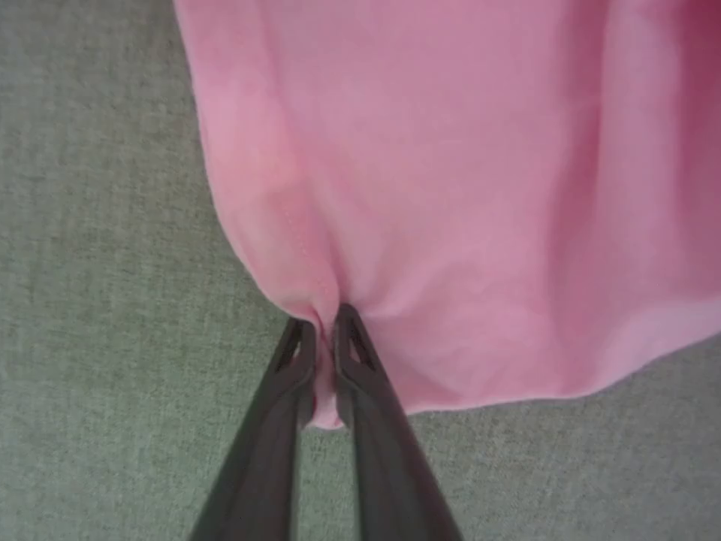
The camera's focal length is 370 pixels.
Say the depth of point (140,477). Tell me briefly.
The camera depth at point (140,477) is 4.3 in.

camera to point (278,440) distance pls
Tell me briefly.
In camera coordinates, point (278,440) has a depth of 2.4 in.

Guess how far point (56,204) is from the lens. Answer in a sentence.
The distance from the camera to point (56,204) comes out to 3.7 in.

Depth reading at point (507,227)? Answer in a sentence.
Seen from the camera, point (507,227) lies at a depth of 3.7 in.

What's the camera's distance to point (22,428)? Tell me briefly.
In camera coordinates, point (22,428) has a depth of 4.3 in.

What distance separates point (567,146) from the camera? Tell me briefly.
The range from the camera to point (567,146) is 3.6 in.

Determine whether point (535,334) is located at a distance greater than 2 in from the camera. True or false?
true

